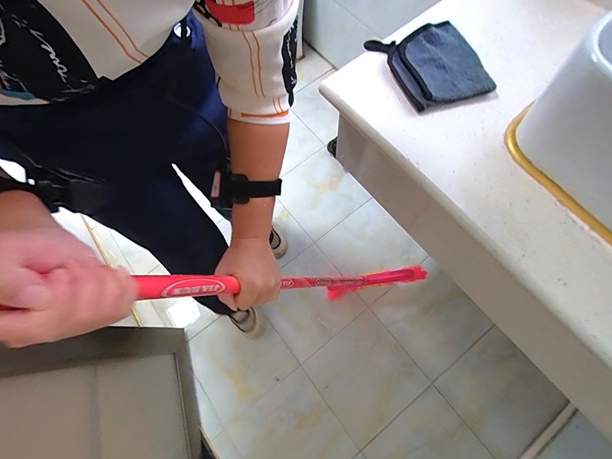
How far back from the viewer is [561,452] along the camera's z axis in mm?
774

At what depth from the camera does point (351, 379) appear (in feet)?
3.189

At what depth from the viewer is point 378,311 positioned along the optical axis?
1.025 meters

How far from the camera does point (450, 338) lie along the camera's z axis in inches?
36.96

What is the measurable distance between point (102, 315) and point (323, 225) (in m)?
1.016

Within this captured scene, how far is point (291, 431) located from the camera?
0.933 meters

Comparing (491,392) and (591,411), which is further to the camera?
(491,392)

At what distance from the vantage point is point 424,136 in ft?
1.254

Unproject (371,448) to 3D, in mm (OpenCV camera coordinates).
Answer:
(193, 648, 900)

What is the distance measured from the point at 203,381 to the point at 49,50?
3.394ft

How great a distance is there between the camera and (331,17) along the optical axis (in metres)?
1.113

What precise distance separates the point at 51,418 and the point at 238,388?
1.801 feet

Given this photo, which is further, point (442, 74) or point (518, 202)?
point (442, 74)

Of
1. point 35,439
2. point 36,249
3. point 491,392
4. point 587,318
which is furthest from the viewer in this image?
point 491,392

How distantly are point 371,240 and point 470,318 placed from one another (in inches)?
15.48

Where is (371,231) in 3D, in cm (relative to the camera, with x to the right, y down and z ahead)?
(23.8, 0.6, 110.8)

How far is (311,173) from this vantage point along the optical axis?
4.029ft

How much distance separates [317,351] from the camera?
1.005 metres

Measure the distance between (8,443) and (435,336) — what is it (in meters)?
0.995

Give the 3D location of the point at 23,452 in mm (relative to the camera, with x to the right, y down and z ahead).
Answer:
(-440, 347, 472)

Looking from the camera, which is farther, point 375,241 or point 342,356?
point 375,241

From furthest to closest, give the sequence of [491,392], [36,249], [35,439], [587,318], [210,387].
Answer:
[210,387], [491,392], [35,439], [587,318], [36,249]

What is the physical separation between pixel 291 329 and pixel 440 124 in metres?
0.831
